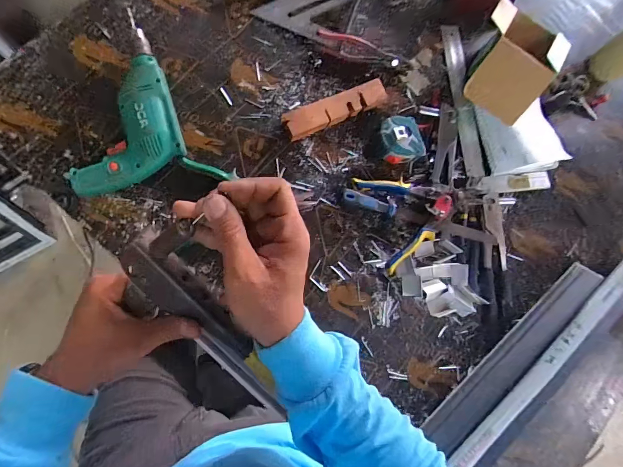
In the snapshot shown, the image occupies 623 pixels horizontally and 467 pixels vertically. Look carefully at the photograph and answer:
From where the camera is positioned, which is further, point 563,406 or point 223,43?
point 563,406

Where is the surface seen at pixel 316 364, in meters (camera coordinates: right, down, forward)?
(0.003, 0.106, 0.289)

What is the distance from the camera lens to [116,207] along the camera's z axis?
21.42 inches

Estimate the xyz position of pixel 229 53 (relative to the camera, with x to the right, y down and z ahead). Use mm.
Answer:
(-150, -324, 628)

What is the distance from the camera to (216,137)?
1.993 ft

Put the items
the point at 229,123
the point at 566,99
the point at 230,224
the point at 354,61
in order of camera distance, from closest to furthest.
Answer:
1. the point at 230,224
2. the point at 229,123
3. the point at 354,61
4. the point at 566,99

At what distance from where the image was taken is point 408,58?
2.374ft

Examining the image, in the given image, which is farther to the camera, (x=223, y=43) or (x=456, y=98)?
(x=456, y=98)

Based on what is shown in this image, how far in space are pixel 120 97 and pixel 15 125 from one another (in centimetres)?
17.7

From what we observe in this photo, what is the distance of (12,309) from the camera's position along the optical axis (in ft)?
3.765

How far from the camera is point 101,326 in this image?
1.005 ft

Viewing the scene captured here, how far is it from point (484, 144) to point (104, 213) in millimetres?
712

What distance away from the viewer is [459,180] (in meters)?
0.707

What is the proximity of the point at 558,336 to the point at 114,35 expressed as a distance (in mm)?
966

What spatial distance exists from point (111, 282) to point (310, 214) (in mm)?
370

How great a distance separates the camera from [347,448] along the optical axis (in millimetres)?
314

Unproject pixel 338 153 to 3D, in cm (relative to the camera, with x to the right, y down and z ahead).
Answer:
(4.7, -14.7, 66.1)

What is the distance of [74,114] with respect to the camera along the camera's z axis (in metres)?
0.548

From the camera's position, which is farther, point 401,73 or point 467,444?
point 401,73

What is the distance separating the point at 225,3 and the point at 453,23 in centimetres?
46.7

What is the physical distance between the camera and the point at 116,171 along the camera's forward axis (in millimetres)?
519

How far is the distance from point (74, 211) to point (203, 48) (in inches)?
14.01

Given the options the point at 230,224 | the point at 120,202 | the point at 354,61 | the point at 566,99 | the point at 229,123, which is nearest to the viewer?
the point at 230,224
